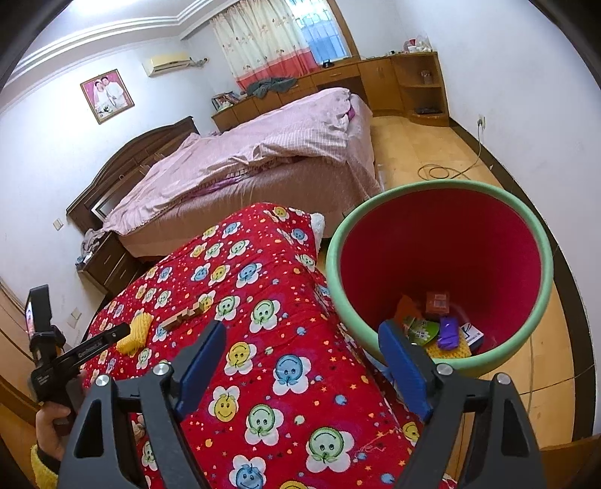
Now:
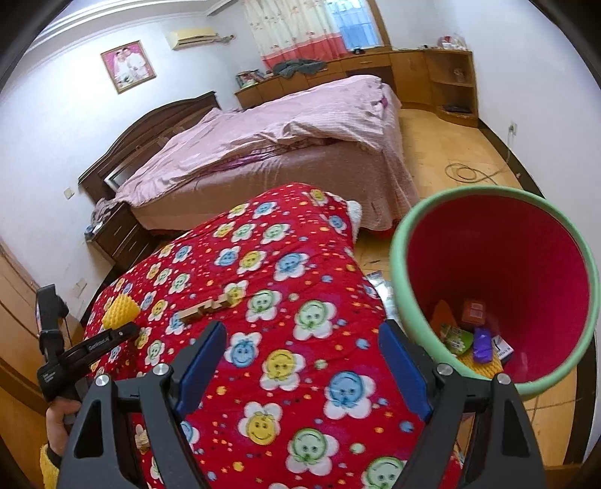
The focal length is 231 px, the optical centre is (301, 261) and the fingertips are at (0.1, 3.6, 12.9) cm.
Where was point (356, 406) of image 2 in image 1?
[297, 383]
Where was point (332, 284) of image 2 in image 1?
[279, 286]
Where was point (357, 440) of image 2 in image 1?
[298, 412]
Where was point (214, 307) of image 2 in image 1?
[190, 314]
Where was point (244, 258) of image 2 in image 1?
[213, 272]
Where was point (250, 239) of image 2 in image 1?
[219, 256]
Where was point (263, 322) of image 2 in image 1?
[226, 321]
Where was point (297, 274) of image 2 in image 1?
[253, 280]
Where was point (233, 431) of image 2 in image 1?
[204, 412]
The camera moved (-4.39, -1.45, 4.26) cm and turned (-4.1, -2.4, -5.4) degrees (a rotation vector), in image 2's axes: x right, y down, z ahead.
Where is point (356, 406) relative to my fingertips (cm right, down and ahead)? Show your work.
Match in image 1: (297, 383)
Lens distortion: too large to triangulate
Depth ≈ 13.6 cm
Right of the camera ≈ 3.9 cm
Down from the camera ≈ 10.2 cm
From the fingertips = (right, down, depth) − fingertips = (3.9, 10.2, 13.6) − (0.1, 3.6, 12.9) = (3.8, 6.6, 0.7) cm
If I closed now, would that point be between the fingertips? no
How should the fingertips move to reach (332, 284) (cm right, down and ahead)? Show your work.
Match in image 1: (279, 286)
Lens distortion: small
Without the rotation = (279, 286) rotated by (4.1, 2.4, 5.4) degrees = (287, 268)
Shift in x = 287 − 332 = -45 px
Pixels from centre = 287 − 301 = -14 px
Depth = (focal length × move right − pixels from centre × move ahead) ÷ shift = (231 × (-4.39) − (-14) × 4.26) ÷ (-45) = (-1014.09 − (-59.64)) ÷ (-45) = -954.45 ÷ (-45) = 21.2 cm
Right of the camera = (x − centre x) × depth ÷ focal length = (332 − 301) × 21.2 ÷ 231 = 2.8 cm
Down from the camera = (y − centre y) × depth ÷ focal length = (284 − 261) × 21.2 ÷ 231 = 2.1 cm
From the fingertips = (right, down, depth) − fingertips = (2.8, 2.1, 21.2) − (0.1, 3.6, 12.9) = (2.7, -1.5, 8.3) cm
If I closed now, would that point be between the fingertips? no
